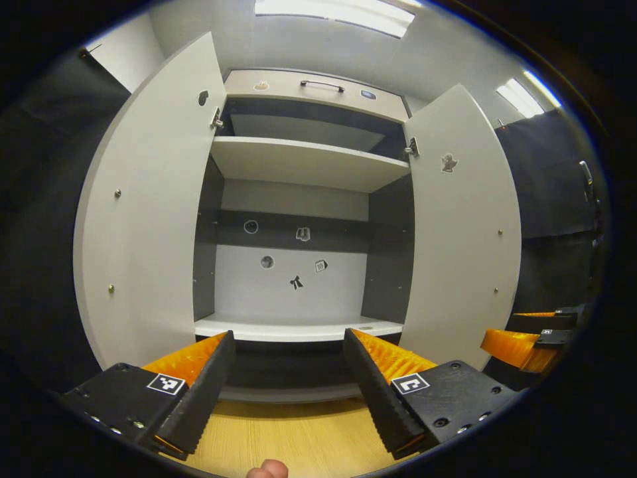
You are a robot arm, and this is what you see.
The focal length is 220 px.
> How far into the scene is the point at (x=183, y=372), counting from the camera? [centimetres] Digits only.
6.5
> I'd like the distance from the camera to the small stickers near (x=296, y=282). [centimetres] Digits only.
43.5
> Check which of the point at (x=273, y=231) and the point at (x=391, y=382) is farther from the camera.
point at (x=273, y=231)
